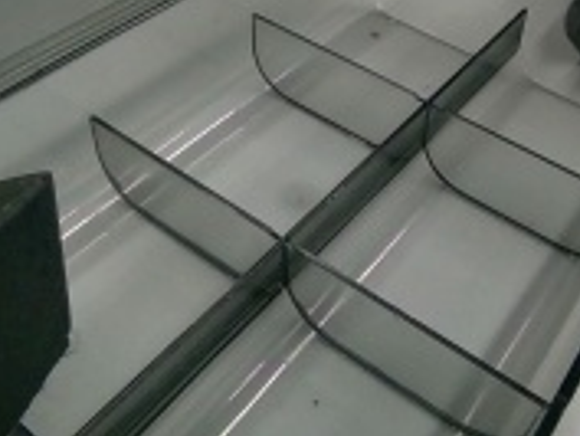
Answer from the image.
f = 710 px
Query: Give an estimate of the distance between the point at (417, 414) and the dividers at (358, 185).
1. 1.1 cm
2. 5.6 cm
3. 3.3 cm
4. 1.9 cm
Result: 2
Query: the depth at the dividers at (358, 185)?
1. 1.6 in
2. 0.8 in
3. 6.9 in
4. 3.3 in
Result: 3
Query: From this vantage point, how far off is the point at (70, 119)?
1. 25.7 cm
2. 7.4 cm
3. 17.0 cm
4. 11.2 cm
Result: 3
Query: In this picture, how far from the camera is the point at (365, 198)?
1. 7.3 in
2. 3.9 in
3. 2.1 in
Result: 1
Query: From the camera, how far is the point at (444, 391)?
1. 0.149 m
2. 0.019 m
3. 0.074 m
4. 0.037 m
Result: 1
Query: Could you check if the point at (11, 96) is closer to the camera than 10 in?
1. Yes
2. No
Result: 1
